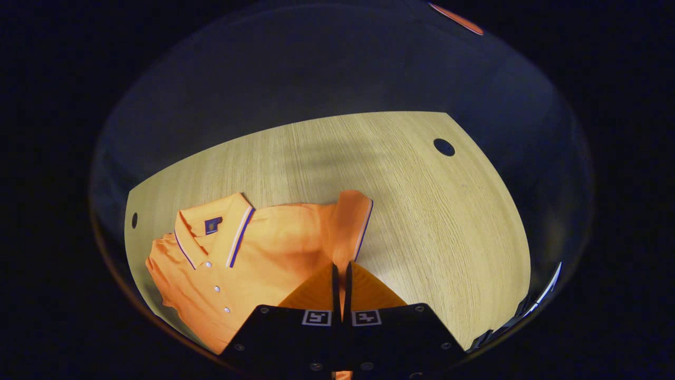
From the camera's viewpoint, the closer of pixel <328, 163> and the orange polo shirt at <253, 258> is the orange polo shirt at <253, 258>.
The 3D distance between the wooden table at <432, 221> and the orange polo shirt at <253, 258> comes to twenty-seven centimetres.
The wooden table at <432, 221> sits twenty-three centimetres from the camera.
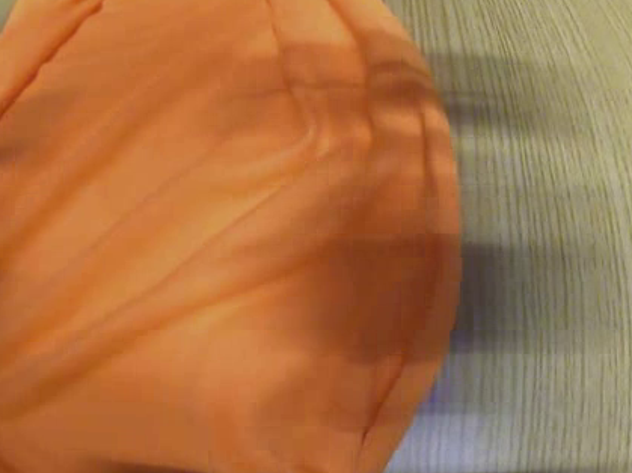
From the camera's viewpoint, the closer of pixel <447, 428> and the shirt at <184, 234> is pixel <447, 428>.
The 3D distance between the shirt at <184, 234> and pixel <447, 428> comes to twelve centimetres.
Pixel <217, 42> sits twenty-one centimetres from the camera.
